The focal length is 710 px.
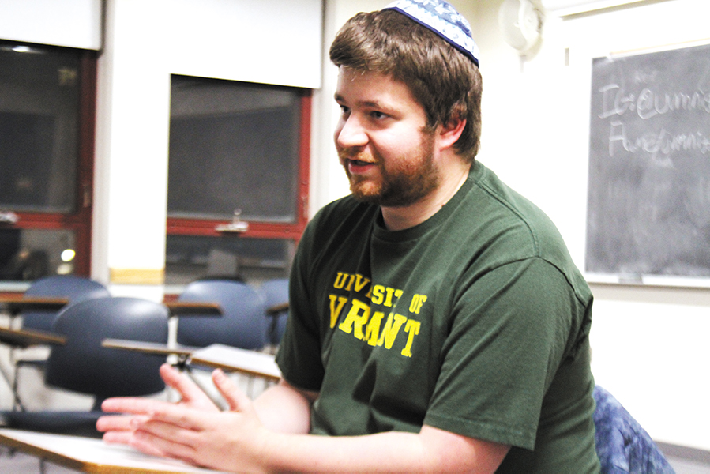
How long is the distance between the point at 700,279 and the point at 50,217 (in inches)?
149

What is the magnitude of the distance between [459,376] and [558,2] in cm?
386

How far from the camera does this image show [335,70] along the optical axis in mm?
5004

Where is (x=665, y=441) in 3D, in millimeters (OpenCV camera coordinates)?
(1652, 1087, 3795)

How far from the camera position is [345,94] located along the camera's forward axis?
1.10 m

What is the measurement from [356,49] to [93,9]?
12.9 feet

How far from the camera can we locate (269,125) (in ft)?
16.5

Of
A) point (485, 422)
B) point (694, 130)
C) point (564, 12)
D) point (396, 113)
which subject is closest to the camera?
point (485, 422)

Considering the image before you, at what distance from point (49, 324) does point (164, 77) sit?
5.58 feet

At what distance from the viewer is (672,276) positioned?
376 cm

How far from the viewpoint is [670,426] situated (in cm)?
378

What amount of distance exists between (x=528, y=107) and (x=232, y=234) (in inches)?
85.1

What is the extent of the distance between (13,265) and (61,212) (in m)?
0.43

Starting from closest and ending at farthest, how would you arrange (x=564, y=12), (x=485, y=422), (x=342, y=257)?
(x=485, y=422)
(x=342, y=257)
(x=564, y=12)

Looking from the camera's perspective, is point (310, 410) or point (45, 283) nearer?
point (310, 410)

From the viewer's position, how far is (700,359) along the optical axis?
12.1 feet

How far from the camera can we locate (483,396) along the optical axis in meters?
0.91

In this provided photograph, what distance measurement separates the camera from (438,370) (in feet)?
3.31

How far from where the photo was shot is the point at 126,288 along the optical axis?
441 centimetres

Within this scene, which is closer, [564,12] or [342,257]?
[342,257]

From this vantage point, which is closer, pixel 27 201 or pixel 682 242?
pixel 682 242

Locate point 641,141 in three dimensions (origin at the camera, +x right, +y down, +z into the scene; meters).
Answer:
(1.57, -0.52, 3.89)

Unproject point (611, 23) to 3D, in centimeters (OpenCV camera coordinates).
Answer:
(148, -123, 411)
